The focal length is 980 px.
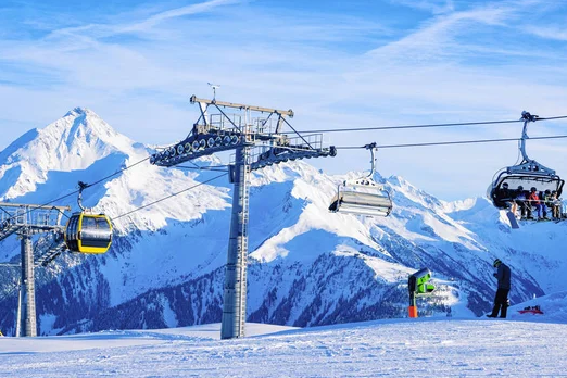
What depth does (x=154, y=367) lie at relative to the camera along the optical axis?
21.6 m

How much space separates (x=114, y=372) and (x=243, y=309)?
2028 cm

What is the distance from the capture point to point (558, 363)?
19637 mm

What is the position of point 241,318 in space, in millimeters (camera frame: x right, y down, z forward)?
(-1737, 5392, 40829)

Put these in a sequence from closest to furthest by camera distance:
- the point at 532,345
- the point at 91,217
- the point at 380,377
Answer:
the point at 380,377 < the point at 532,345 < the point at 91,217

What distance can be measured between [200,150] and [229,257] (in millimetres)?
5307

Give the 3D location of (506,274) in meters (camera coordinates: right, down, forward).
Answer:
(6.95, 2.65, 30.47)

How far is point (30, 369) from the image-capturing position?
75.3ft

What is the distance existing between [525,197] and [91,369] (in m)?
16.9

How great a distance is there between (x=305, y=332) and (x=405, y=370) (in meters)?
11.5

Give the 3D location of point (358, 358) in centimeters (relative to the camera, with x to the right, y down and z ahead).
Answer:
(166, 374, 2159)

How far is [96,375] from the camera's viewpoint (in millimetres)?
20905

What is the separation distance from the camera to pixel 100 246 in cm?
4862

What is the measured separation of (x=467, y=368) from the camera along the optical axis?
1931 centimetres

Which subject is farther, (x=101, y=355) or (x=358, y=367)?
(x=101, y=355)

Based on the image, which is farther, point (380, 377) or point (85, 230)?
point (85, 230)

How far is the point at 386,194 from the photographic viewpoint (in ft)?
123

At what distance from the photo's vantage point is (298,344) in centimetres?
2534

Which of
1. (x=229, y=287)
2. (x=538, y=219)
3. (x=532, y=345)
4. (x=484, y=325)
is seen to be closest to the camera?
(x=532, y=345)

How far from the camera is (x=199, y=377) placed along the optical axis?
64.6 feet

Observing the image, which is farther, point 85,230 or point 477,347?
point 85,230

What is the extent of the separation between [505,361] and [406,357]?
7.40ft

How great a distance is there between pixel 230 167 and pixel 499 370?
24.4m
